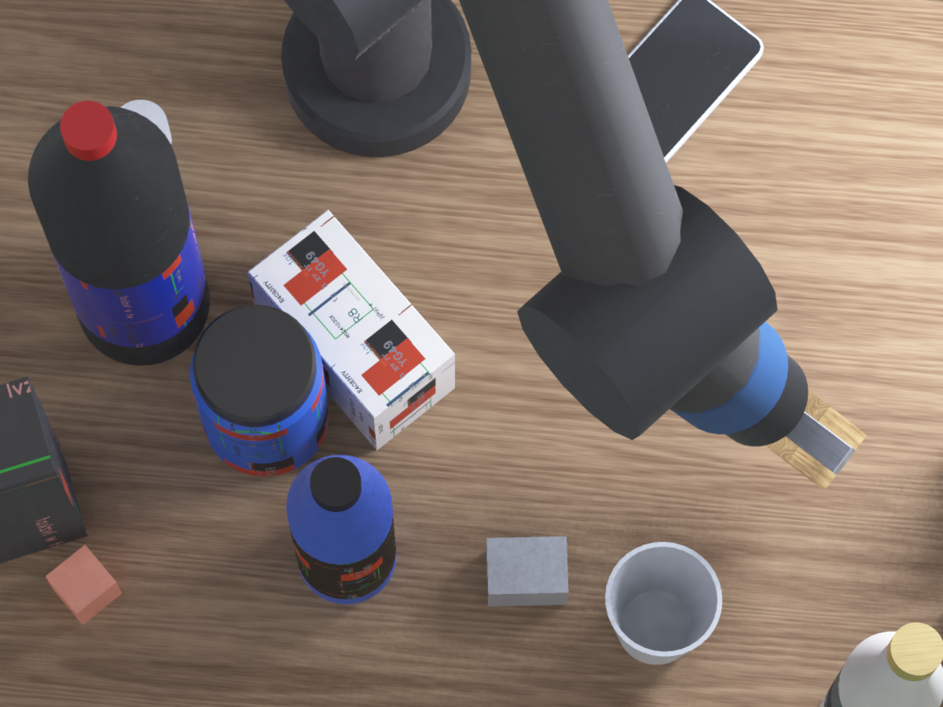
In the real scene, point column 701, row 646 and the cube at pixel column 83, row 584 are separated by 0.4 metres, point to point.
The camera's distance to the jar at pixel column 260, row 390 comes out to 1.8 metres.
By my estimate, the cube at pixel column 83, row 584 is 1.9 metres from the camera.
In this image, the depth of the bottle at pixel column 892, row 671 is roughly 1.7 metres.
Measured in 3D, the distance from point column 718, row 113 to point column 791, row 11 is 0.1 metres.
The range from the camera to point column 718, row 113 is 2.0 metres.
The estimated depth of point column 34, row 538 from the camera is 1.9 metres.
